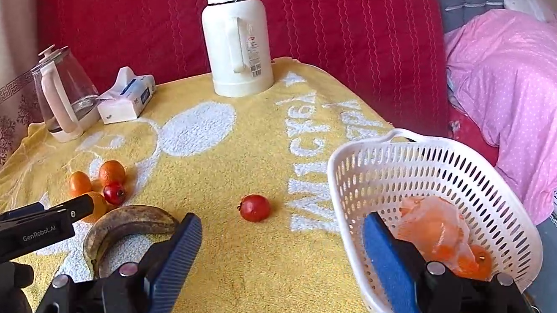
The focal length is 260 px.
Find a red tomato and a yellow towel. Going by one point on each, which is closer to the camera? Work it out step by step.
Red tomato: at (255, 207), depth: about 23.8 cm
Yellow towel: at (269, 308), depth: about 17.3 cm
Compare the depths: 17.3 < 23.8
Closer: yellow towel
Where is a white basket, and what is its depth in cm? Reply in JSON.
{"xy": [370, 175], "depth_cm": 22.2}
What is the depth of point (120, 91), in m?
0.46
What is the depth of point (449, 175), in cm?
22.1
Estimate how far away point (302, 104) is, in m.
0.43
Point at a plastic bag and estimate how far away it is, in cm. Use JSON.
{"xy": [431, 222], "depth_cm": 16.9}
